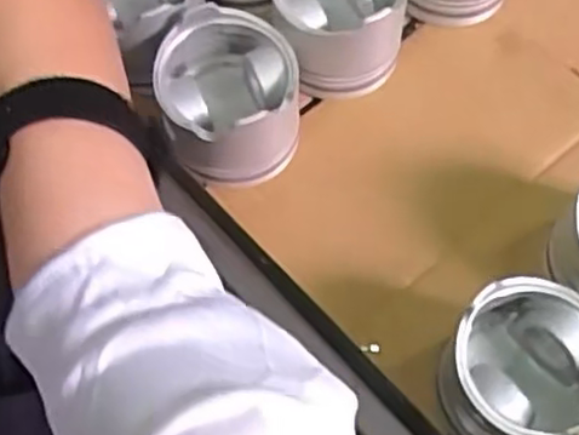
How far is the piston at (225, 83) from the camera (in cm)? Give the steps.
Edges: (225, 7), (225, 183)
Real size ~ 11.9 cm
Size in pixels = 183 - 7 = 176 px
Focal length ~ 810 px
Depth = focal length * real size / size in pixels = 810 * 11.9 / 176 = 54.8 cm
